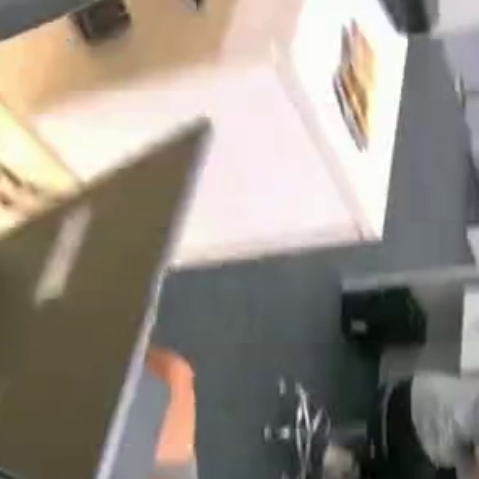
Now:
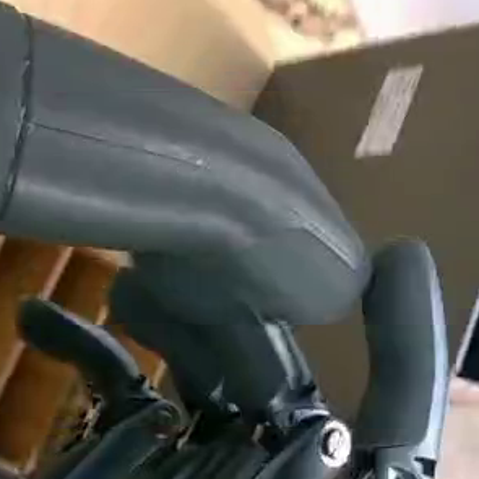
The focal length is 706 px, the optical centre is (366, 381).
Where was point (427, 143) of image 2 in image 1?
[92, 270]
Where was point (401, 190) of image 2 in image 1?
[67, 320]
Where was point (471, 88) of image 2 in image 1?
[128, 211]
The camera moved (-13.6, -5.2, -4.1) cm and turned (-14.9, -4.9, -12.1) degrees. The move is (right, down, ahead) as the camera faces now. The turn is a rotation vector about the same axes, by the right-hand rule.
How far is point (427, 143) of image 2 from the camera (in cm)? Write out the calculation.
In image 1: (92, 270)
Lens distortion: small
With the camera's turn undone = (92, 270) rotated by (14.9, 4.9, 12.1) degrees = (189, 22)
Parallax in x = 189 − 427 = -238 px
Pixels from centre = 189 − 366 = -177 px
Depth = (focal length × move right − pixels from centre × move ahead) ÷ parallax = (706 × (-13.6) − (-177) × (-4.1)) ÷ (-238) = (-9601.6 − 725.7) ÷ (-238) = -10327.3 ÷ (-238) = 43.4 cm
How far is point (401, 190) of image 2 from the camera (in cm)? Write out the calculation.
In image 1: (67, 320)
Lens distortion: small
With the camera's turn undone = (67, 320) rotated by (14.9, 4.9, 12.1) degrees = (158, 74)
Parallax in x = 158 − 401 = -243 px
Pixels from centre = 158 − 366 = -208 px
Depth = (focal length × move right − pixels from centre × move ahead) ÷ parallax = (706 × (-13.6) − (-208) × (-4.1)) ÷ (-243) = (-9601.6 − 852.8) ÷ (-243) = -10454.4 ÷ (-243) = 43.0 cm
